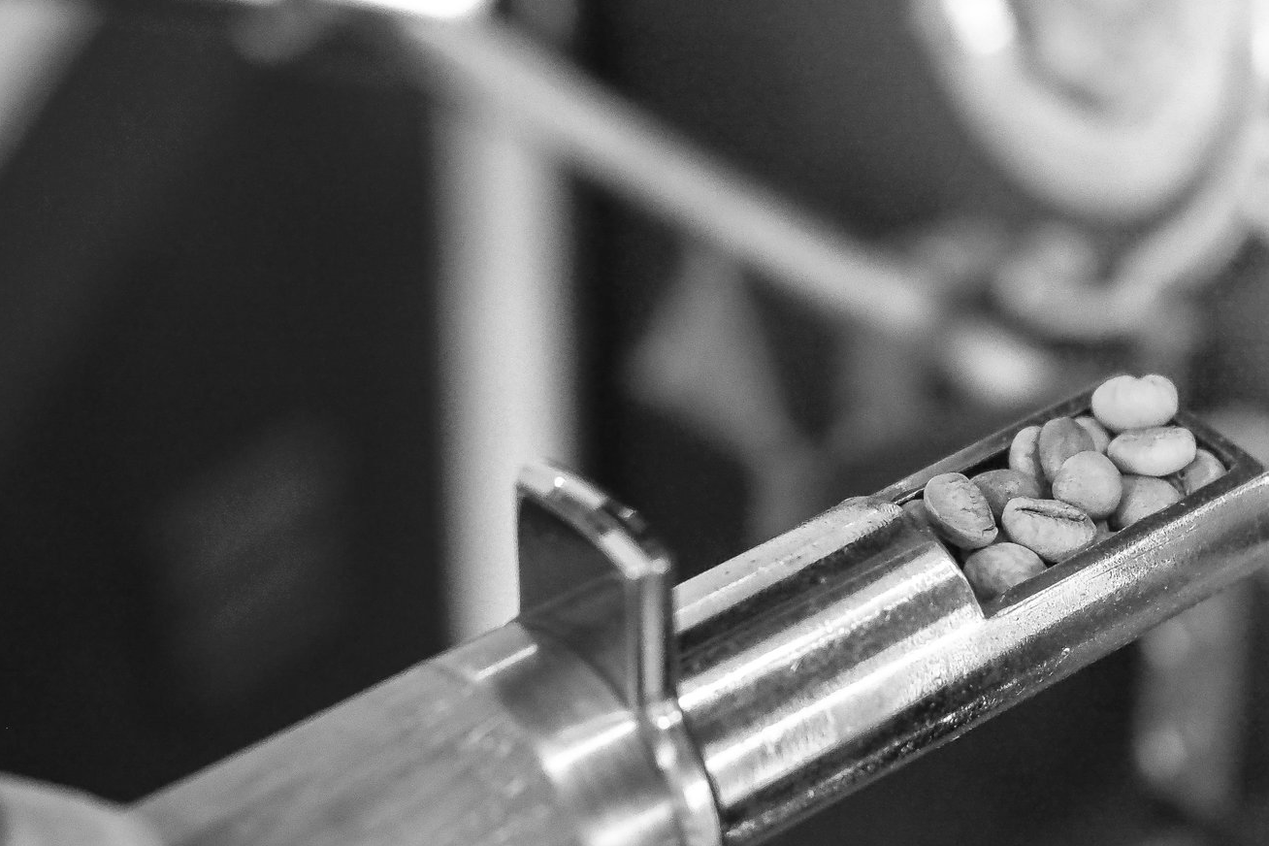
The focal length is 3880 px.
Who is nearer to the camera, the spot at (1138, 62) or the metal lever? Return JSON. -> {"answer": "metal lever"}
For this image, is the camera closer to the spot at (661, 828) or not, when compared with the spot at (1228, 114)? Return JSON. -> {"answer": true}
Depth estimate for the coffee bean pile, please. Report lengths in centimetres. Return JSON. -> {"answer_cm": 44.7}
